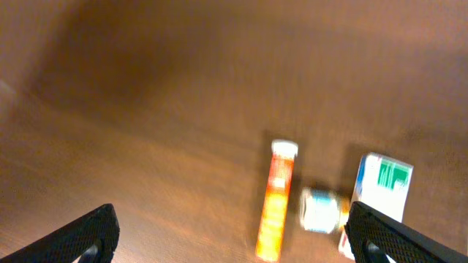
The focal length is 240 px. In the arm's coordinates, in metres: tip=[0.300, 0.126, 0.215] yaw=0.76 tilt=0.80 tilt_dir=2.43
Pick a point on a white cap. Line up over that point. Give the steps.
White cap: pixel (285, 148)
Going straight down, the gripper lands at: (250, 215)
Error right in the image ≈ 0.046 m
Error up in the image ≈ 0.079 m
Image right, in the arm's axes = (cos(yaw), sin(yaw)) = (cos(0.76), sin(0.76)) = (0.725, 0.689)
Image up, in the arm's axes = (-sin(yaw), cos(yaw)) = (-0.689, 0.725)
Move = error right × image right + error up × image up = 0.046 × (0.725, 0.689) + 0.079 × (-0.689, 0.725) = (-0.021, 0.089) m
Goal = tip + move = (0.300, 0.126) + (-0.021, 0.089) = (0.279, 0.215) m
Distance to move = √((-0.021)² + 0.089²) = 0.091 m
Lined up to begin with (within 0.02 m)? 0.091 ≥ 0.02, so no
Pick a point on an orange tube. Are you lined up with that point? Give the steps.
Orange tube: pixel (268, 239)
Going straight down, the gripper lands at: (250, 215)
Error right in the image ≈ 0.022 m
Error up in the image ≈ -0.028 m
Image right, in the arm's axes = (cos(yaw), sin(yaw)) = (cos(0.76), sin(0.76)) = (0.725, 0.689)
Image up, in the arm's axes = (-sin(yaw), cos(yaw)) = (-0.689, 0.725)
Move = error right × image right + error up × image up = 0.022 × (0.725, 0.689) + (-0.028) × (-0.689, 0.725) = (0.035, -0.005) m
Goal = tip + move = (0.300, 0.126) + (0.035, -0.005) = (0.335, 0.121) m
Distance to move = √(0.035² + (-0.005)²) = 0.035 m
Lined up (within 0.02 m)? 0.035 ≥ 0.02, so no
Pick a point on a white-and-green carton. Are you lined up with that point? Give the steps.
White-and-green carton: pixel (384, 174)
Going straight down, the gripper lands at: (250, 215)
Error right in the image ≈ 0.161 m
Error up in the image ≈ 0.047 m
Image right, in the arm's axes = (cos(yaw), sin(yaw)) = (cos(0.76), sin(0.76)) = (0.725, 0.689)
Image up, in the arm's axes = (-sin(yaw), cos(yaw)) = (-0.689, 0.725)
Move = error right × image right + error up × image up = 0.161 × (0.725, 0.689) + 0.047 × (-0.689, 0.725) = (0.084, 0.145) m
Goal = tip + move = (0.300, 0.126) + (0.084, 0.145) = (0.384, 0.271) m
Distance to move = √(0.084² + 0.145²) = 0.168 m
Lined up (within 0.02 m)? 0.168 ≥ 0.02, so no
